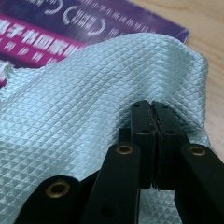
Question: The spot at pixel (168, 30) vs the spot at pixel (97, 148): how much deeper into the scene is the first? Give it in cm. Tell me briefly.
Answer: About 3.8 cm further away.

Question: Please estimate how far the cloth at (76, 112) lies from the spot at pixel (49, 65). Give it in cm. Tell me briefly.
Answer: Around 3.7 cm, point to point.

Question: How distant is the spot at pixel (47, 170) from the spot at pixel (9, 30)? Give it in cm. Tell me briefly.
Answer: ~9.2 cm

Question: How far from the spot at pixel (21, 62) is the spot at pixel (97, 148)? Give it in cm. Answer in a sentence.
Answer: The distance is about 7.1 cm.

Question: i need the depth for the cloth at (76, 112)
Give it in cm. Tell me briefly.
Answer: Roughly 9.6 cm from the viewpoint.

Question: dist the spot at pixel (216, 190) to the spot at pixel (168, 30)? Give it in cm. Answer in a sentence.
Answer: I'd say 11.1 cm.

